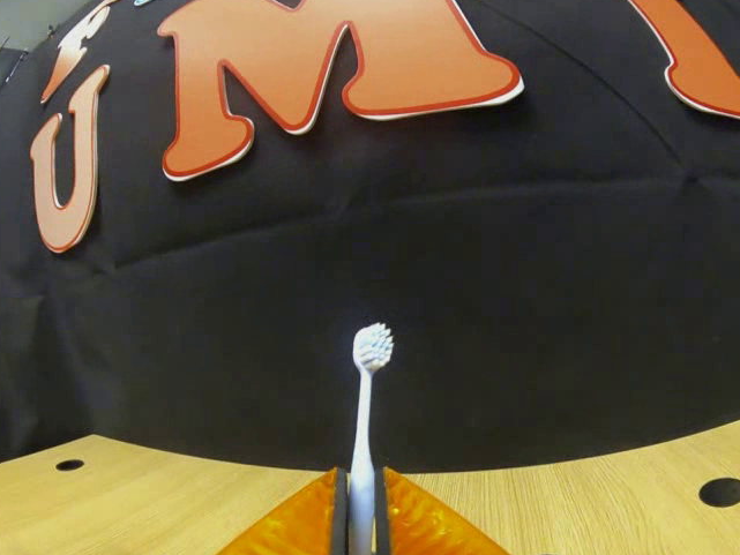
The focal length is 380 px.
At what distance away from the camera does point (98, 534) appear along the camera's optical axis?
0.232 meters

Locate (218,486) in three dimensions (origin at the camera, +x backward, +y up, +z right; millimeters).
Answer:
(-386, -309, -200)

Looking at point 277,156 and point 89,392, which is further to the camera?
point 89,392

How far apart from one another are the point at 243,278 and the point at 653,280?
414 mm

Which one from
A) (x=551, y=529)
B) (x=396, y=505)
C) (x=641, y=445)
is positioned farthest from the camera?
(x=641, y=445)

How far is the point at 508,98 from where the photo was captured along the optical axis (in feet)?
0.894

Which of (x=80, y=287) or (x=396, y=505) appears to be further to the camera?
(x=80, y=287)

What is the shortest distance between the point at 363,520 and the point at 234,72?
17.88 inches

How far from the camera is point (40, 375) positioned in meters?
0.576

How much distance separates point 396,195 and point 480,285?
0.383 feet

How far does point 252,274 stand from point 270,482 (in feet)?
0.983

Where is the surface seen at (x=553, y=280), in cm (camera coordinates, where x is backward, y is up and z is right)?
(-29.8, 0.0, 16.1)

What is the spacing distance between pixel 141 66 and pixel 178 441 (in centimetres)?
66.6

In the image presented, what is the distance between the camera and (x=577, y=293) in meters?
0.293

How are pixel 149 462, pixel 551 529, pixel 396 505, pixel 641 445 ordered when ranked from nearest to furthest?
pixel 396 505, pixel 551 529, pixel 641 445, pixel 149 462

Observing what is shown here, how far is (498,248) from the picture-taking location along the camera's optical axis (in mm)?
307

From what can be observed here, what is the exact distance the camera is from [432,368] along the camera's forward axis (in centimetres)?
34.3

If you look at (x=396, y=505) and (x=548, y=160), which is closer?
(x=396, y=505)

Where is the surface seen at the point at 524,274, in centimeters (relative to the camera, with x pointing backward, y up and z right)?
(-30.4, 0.6, 13.5)

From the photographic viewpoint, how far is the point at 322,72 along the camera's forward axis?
0.309 m

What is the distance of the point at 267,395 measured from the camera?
0.404 metres

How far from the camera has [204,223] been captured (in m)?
0.385

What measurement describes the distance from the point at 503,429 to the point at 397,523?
29.0 centimetres
